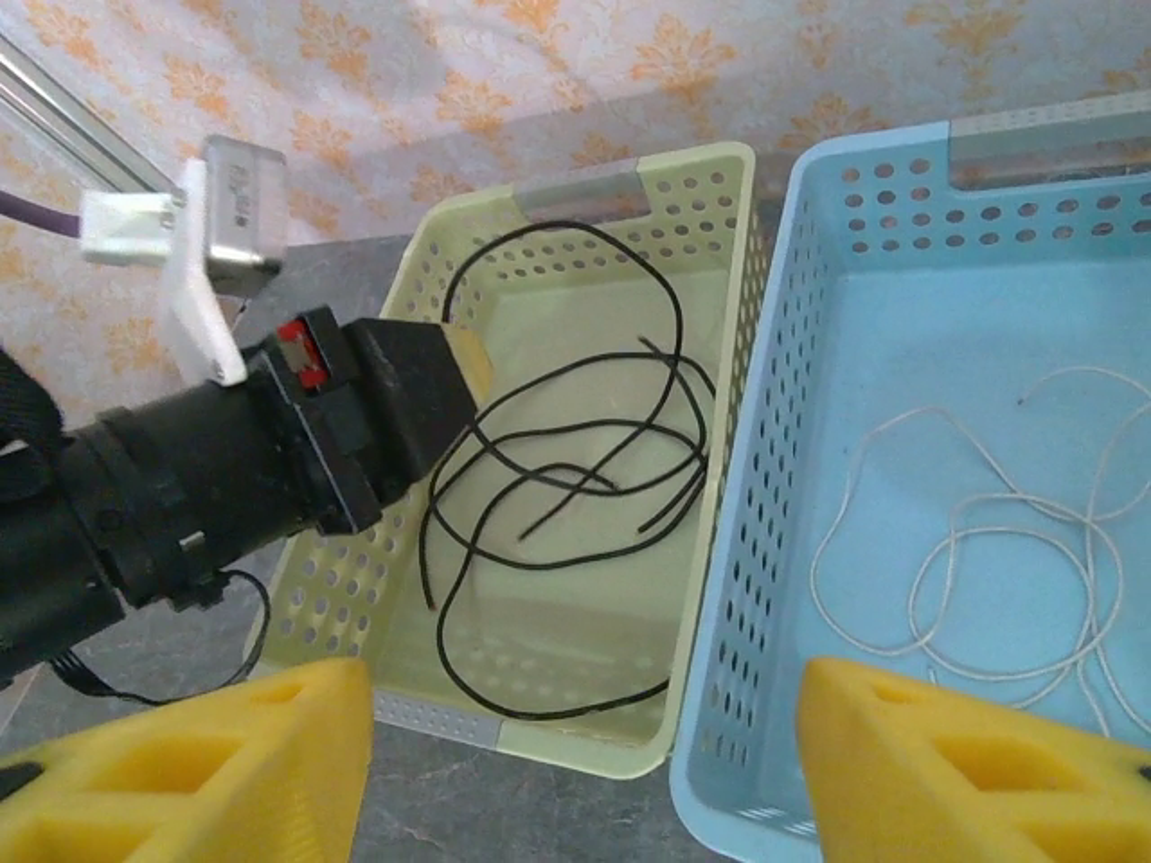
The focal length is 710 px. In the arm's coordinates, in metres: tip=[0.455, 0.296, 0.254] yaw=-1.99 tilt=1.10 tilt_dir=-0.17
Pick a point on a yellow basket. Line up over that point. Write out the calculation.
Yellow basket: at (562, 639)
Spot straight below the gripper: (839, 821)
Error right in the picture ≈ -0.117 m
Error up in the picture ≈ 0.084 m
Picture right, in the arm's axes = (cos(yaw), sin(yaw)) = (cos(-1.99), sin(-1.99)) = (-0.407, -0.913)
Picture up, in the arm's axes = (-sin(yaw), cos(yaw)) = (0.913, -0.407)
Move = error right · picture right + error up · picture up = -0.117 · (-0.407, -0.913) + 0.084 · (0.913, -0.407) = (0.124, 0.073) m
Goal = tip + move = (0.455, 0.296) + (0.124, 0.073) = (0.579, 0.369) m
Distance to move = √(0.124² + 0.073²) = 0.144 m
Already lined up (within 0.02 m)? 0.144 ≥ 0.02, so no
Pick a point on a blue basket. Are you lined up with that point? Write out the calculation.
Blue basket: at (918, 292)
Spot straight below the gripper: (839, 821)
Error right in the picture ≈ 0.085 m
Error up in the picture ≈ 0.234 m
Picture right, in the arm's axes = (cos(yaw), sin(yaw)) = (cos(-1.99), sin(-1.99)) = (-0.407, -0.913)
Picture up, in the arm's axes = (-sin(yaw), cos(yaw)) = (0.913, -0.407)
Move = error right · picture right + error up · picture up = 0.085 · (-0.407, -0.913) + 0.234 · (0.913, -0.407) = (0.179, -0.173) m
Goal = tip + move = (0.455, 0.296) + (0.179, -0.173) = (0.634, 0.123) m
Distance to move = √(0.179² + (-0.173)²) = 0.249 m
Lined up (within 0.02 m)? 0.249 ≥ 0.02, so no
